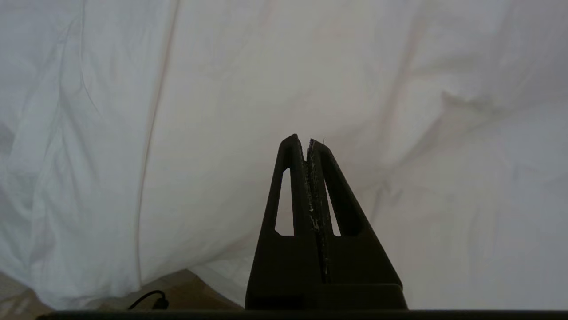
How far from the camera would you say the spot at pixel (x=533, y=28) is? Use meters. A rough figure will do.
0.28 meters.
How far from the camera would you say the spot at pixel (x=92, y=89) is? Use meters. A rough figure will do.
0.23 meters.
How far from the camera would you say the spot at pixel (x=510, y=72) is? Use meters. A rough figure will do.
0.29 meters.
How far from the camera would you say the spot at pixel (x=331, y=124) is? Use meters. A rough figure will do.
0.23 meters.
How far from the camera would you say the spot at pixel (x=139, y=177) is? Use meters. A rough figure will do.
0.23 meters.
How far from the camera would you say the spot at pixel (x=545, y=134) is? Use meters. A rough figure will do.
0.38 meters.
